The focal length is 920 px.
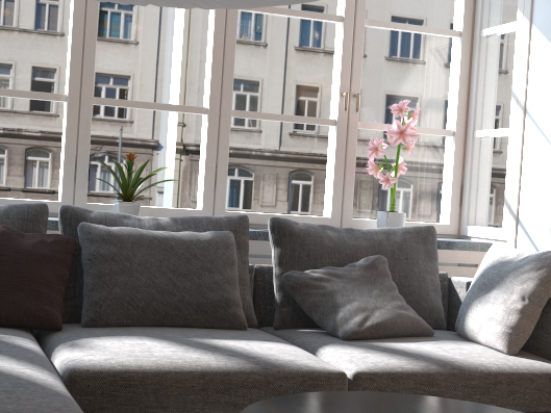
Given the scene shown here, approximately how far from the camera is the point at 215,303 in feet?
11.8

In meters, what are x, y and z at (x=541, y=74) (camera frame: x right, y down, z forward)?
(1.25, -0.63, 4.45)

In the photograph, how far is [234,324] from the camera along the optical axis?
11.9ft

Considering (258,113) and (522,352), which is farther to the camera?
(258,113)

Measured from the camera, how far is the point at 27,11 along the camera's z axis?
5708 cm

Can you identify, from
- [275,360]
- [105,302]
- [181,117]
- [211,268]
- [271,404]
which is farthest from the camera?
[181,117]

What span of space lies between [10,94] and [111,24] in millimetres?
54927

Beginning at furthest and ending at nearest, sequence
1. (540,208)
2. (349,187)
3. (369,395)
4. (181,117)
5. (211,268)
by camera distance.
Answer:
1. (181,117)
2. (349,187)
3. (540,208)
4. (211,268)
5. (369,395)

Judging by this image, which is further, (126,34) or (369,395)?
(126,34)

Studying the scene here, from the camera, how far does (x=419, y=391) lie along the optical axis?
10.5ft

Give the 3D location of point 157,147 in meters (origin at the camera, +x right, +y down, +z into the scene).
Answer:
(-7.37, -3.71, 57.19)

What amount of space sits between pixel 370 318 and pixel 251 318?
1.64 feet

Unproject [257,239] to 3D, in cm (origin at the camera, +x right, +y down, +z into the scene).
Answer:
(-8, 15, 427)

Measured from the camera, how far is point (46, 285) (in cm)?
339

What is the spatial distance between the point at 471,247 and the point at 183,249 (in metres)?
1.68

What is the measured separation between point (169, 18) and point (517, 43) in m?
54.2

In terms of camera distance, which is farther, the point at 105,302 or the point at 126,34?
the point at 126,34

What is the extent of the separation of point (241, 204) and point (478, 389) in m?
51.3

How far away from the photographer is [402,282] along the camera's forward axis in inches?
161

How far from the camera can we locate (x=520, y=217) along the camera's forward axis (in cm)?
454

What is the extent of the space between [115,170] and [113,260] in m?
54.6

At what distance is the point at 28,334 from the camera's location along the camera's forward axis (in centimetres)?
327

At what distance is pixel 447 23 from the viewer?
5348 cm
